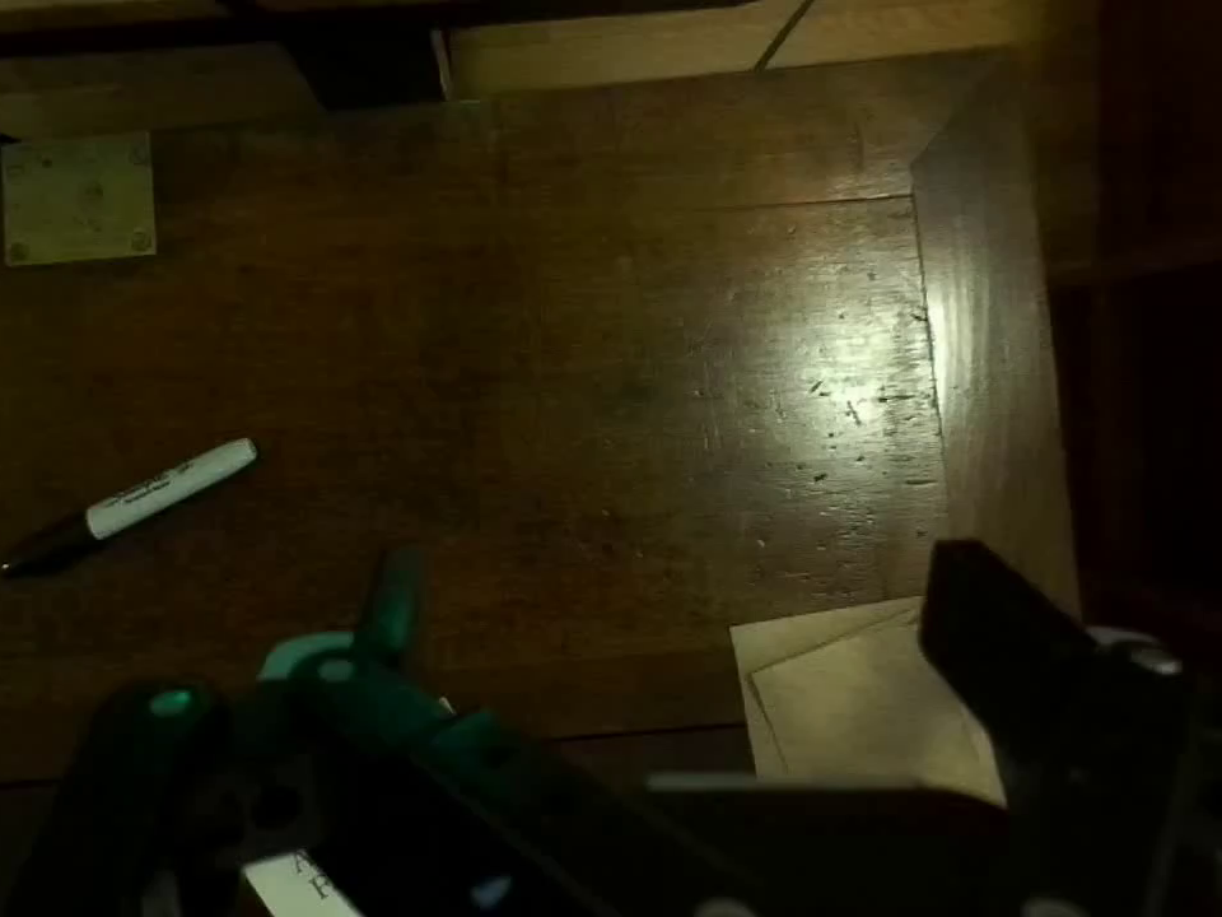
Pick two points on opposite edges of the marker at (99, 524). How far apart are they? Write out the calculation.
Real size ≈ 14.5 cm
Edge pixels: (2, 574), (254, 447)
Size in the image = √((254 - 2)² + (574 - 447)²) = 282 px
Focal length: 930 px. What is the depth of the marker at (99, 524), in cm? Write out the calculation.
Depth = focal length · real size / size in the image = 930 · 14.5 / 282 = 47.8 cm
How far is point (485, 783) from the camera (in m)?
0.091
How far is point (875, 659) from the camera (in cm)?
45.7
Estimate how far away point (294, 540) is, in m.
0.469
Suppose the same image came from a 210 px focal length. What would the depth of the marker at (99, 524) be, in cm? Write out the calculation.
Depth = focal length · real size / size in the image = 210 · 14.5 / 282 = 10.8 cm
